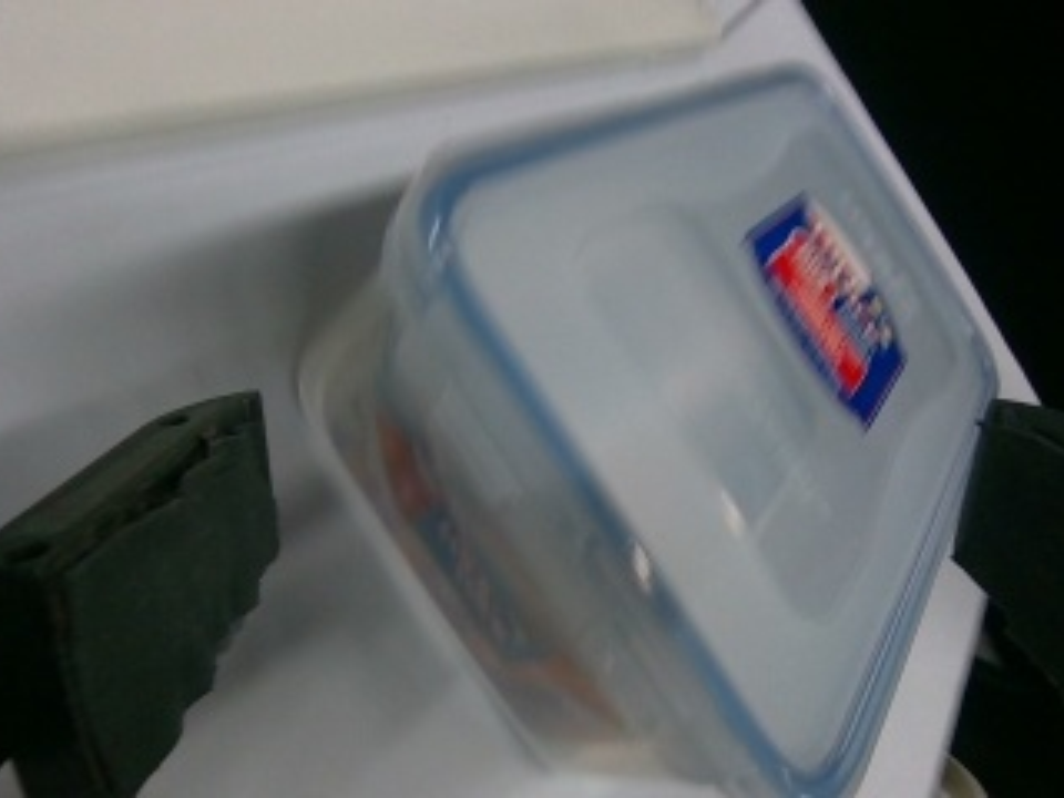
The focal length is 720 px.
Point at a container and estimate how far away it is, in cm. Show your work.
Pixel: (650, 400)
Edges: (492, 145), (876, 728)
Size in pixels = sqrt((876 - 492)^2 + (728 - 145)^2) = 698 px
Physical size: about 12.7 cm
Depth = focal length * physical size / size in pixels = 720 * 12.7 / 698 = 13.1 cm
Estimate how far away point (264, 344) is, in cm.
15.8
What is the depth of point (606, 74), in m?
0.285
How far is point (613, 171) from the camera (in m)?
0.143
